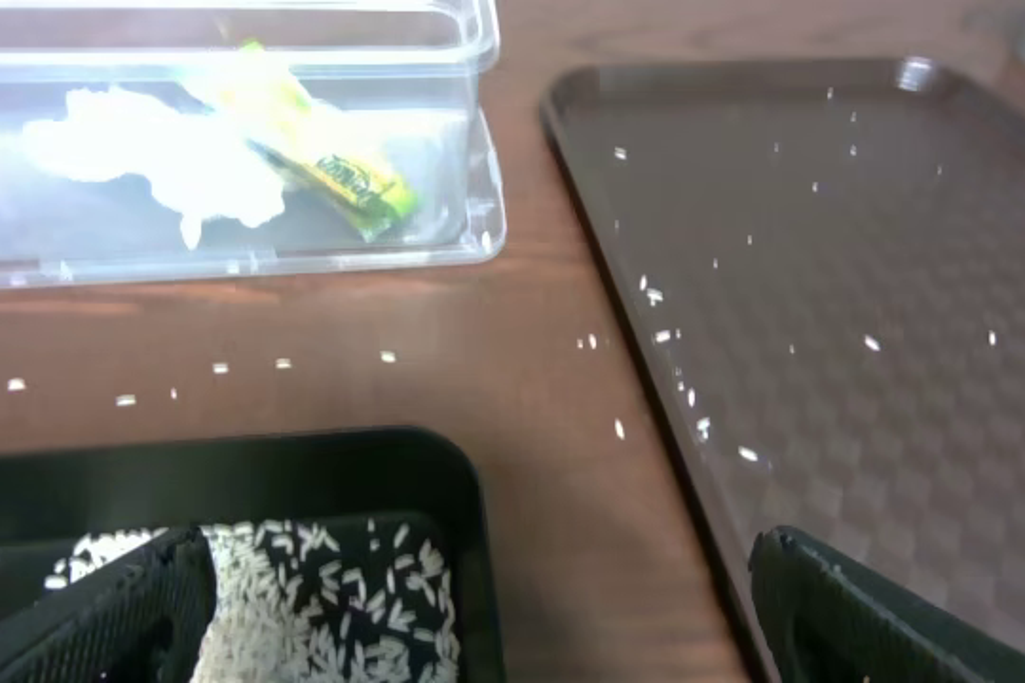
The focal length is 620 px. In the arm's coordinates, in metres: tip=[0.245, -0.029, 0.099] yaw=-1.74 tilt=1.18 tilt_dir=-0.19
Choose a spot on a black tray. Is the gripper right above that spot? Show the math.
Black tray: pixel (830, 205)
Where the gripper would land: below the image
Offset right in the image ≈ 0.194 m
Offset up in the image ≈ 0.239 m
Image right, in the arm's axes = (cos(yaw), sin(yaw)) = (cos(-1.74), sin(-1.74)) = (-0.168, -0.986)
Image up, in the arm's axes = (-sin(yaw), cos(yaw)) = (0.986, -0.168)
Move = offset right · image right + offset up · image up = 0.194 · (-0.168, -0.986) + 0.239 · (0.986, -0.168) = (0.203, -0.231) m
Goal = tip + move = (0.245, -0.029) + (0.203, -0.231) = (0.448, -0.260) m
Distance to move = √(0.203² + (-0.231)²) = 0.308 m
Lined up (within 0.02 m)? 0.308 ≥ 0.02, so no
